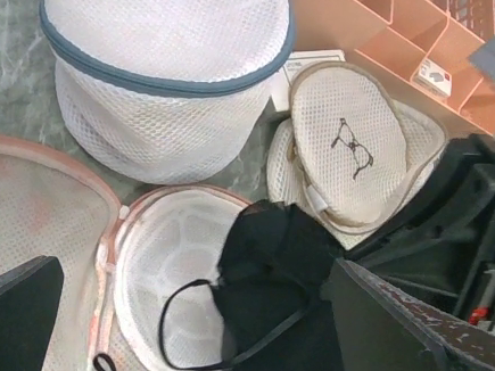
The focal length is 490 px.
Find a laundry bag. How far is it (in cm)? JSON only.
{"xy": [170, 30], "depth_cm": 31.1}
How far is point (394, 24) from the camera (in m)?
0.51
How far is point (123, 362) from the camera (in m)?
0.32
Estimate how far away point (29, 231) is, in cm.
33.0
